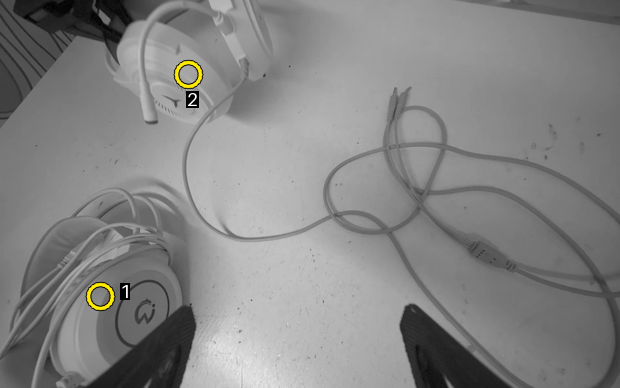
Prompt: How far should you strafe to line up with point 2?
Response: Probably 10.5cm left.

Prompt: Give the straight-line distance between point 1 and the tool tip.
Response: Estimated at 17.6cm.

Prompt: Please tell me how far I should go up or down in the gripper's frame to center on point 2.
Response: Roughly 8.9cm up.

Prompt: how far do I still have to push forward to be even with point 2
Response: 17.8cm in the pointing direction.

